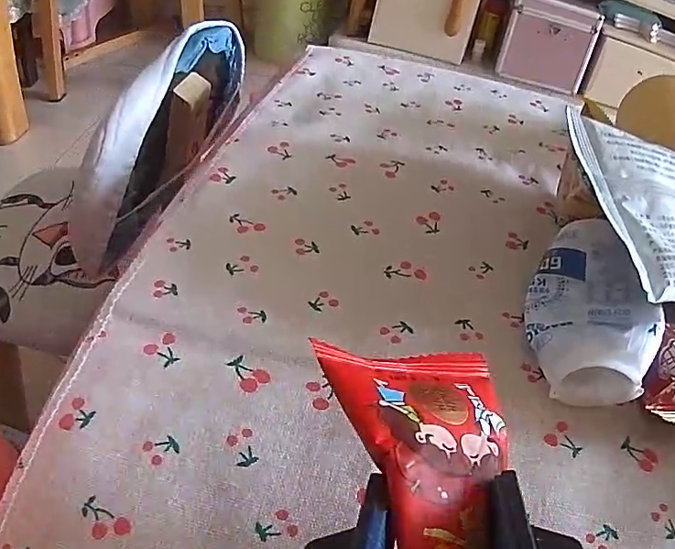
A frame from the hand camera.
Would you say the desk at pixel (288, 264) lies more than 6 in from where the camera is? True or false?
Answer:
True
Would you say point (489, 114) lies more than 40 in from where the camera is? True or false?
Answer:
False
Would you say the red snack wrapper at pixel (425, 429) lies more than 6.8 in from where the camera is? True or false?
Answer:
False
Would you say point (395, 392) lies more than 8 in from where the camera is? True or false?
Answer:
False
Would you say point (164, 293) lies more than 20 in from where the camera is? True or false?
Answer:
False
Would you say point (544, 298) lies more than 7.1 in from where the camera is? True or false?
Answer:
True
